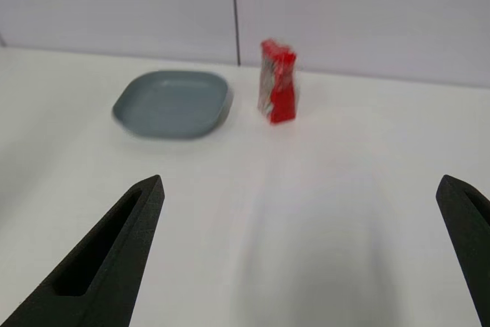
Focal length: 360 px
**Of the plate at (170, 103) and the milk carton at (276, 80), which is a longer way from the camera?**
My answer is the plate.

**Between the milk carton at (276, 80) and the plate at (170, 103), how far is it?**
roughly 16.3 cm

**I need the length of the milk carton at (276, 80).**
About 9.3 cm.

